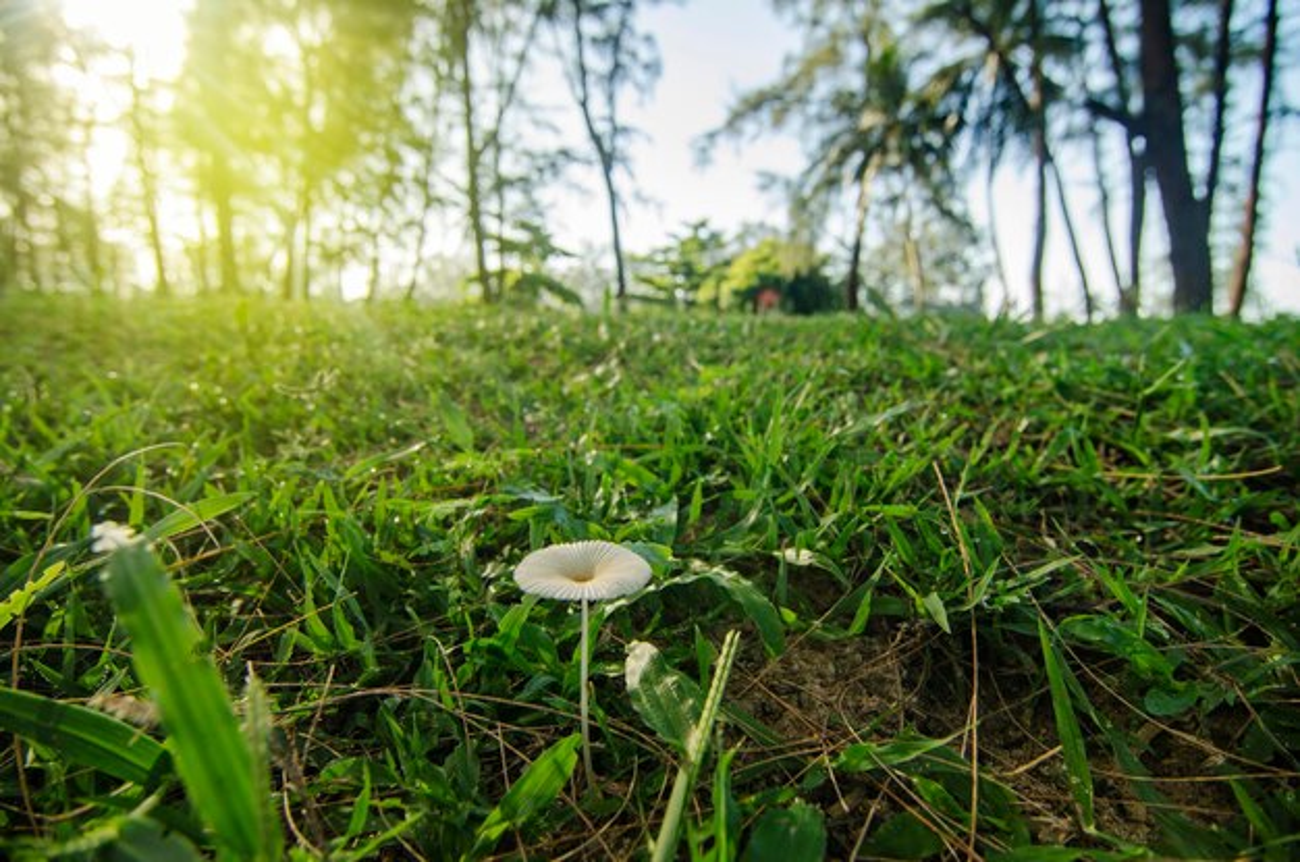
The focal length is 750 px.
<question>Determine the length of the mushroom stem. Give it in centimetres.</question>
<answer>I'd say 3.4 cm.</answer>
